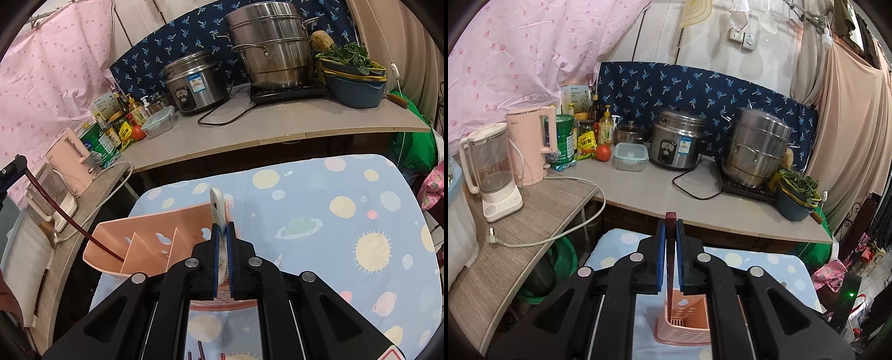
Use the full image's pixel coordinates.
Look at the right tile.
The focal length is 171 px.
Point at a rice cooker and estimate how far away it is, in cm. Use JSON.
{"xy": [675, 140], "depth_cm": 71.1}
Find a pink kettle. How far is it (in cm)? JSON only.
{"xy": [531, 147], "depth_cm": 39.1}
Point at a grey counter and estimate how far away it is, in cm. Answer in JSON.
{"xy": [659, 191], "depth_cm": 61.8}
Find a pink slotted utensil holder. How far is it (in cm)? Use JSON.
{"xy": [687, 321], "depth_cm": 24.8}
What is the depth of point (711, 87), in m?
0.837
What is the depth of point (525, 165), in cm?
38.9
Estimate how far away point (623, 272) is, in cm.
6.4
